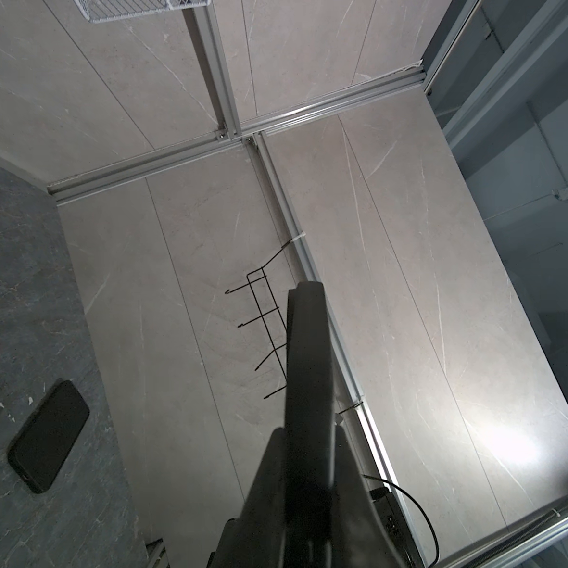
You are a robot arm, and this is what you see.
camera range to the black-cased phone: 0.46 meters
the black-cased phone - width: 0.08 meters
